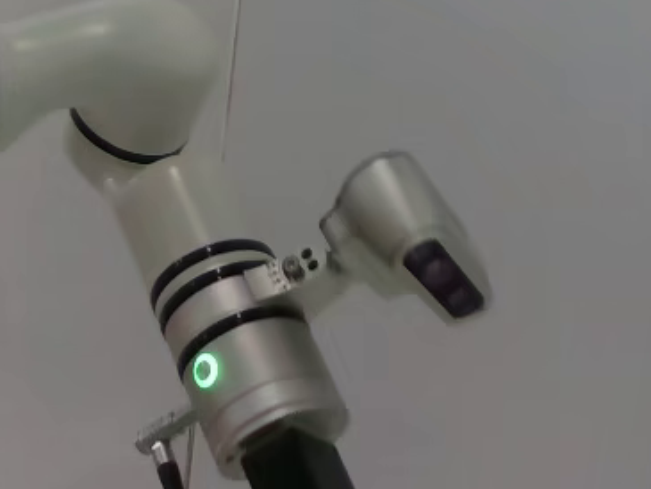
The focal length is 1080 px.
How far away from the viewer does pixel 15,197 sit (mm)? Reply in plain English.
In this image, the depth of pixel 15,197 is roughly 698 mm.

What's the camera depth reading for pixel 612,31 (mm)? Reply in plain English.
The range from the camera to pixel 612,31 is 792 mm.

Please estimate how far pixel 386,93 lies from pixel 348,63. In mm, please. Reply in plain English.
Going straight from pixel 386,93 to pixel 348,63 covers 33 mm.

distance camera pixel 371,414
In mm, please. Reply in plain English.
As far as I can tell, pixel 371,414 is 764 mm from the camera.

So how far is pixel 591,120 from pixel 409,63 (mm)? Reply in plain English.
The 3D distance between pixel 591,120 and pixel 409,63 comes to 145 mm.

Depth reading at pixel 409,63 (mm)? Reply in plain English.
The range from the camera to pixel 409,63 is 756 mm.

